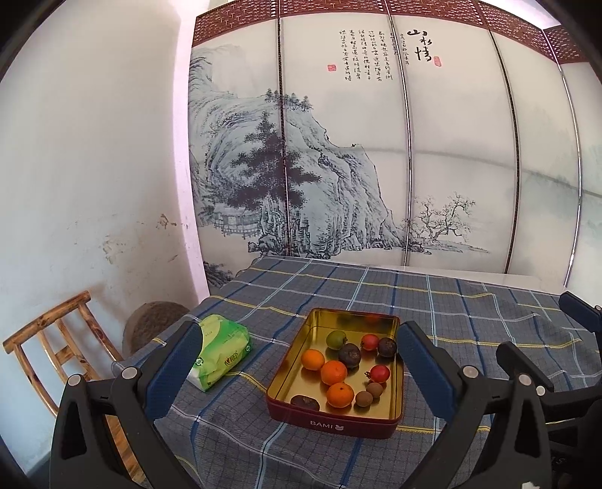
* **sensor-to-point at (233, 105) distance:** 82.8 cm
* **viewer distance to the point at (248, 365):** 35.0 cm
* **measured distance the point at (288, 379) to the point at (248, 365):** 7.1 cm
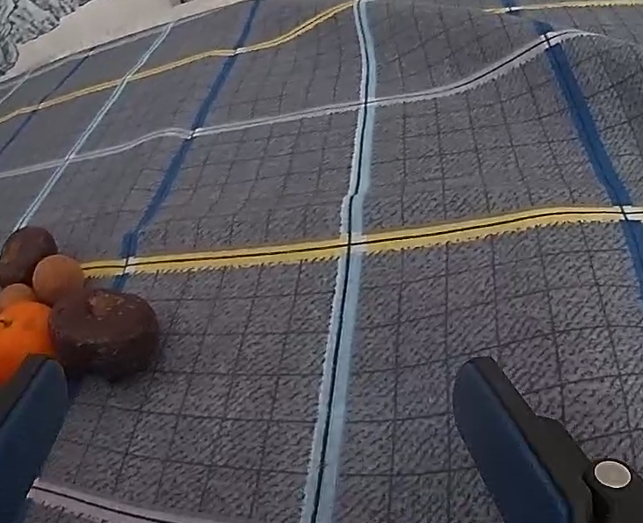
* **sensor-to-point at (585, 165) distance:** 20.1 cm
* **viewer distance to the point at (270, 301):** 19.9 cm
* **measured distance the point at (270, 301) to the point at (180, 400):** 4.9 cm
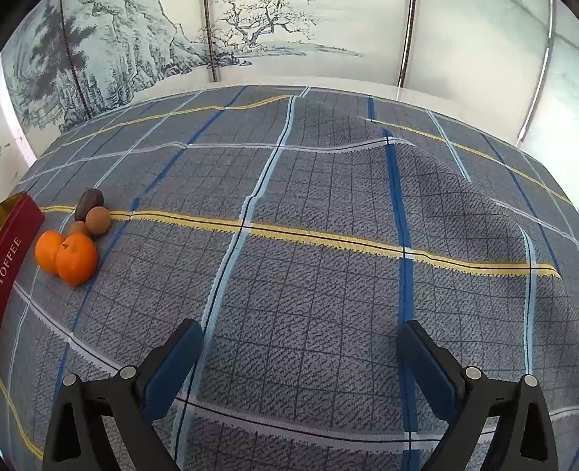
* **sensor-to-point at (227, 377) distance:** 9.7 cm
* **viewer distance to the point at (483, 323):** 10.3 cm
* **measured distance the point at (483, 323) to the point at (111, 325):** 22.8 cm
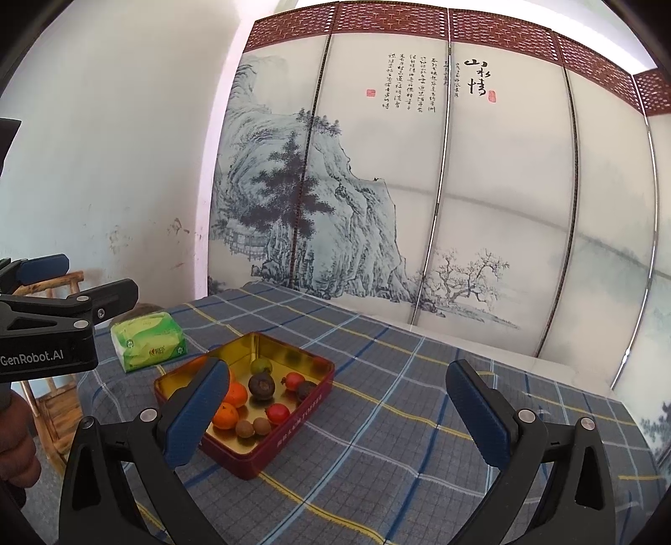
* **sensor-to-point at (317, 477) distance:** 23.7 cm
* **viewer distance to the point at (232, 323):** 57.3 cm
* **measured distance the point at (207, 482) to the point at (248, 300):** 58.4 cm
